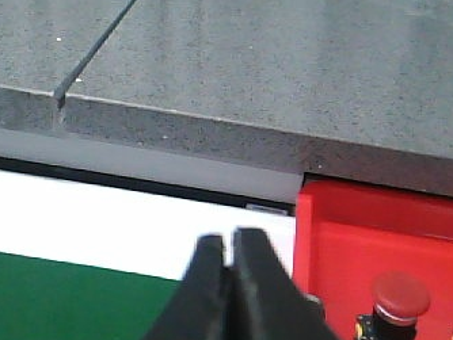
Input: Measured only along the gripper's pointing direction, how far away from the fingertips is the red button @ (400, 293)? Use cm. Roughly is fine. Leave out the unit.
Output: 26
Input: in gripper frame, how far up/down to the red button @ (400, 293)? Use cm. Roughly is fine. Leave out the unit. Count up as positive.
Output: -20
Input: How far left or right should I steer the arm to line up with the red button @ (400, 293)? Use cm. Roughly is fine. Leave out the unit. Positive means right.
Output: 11
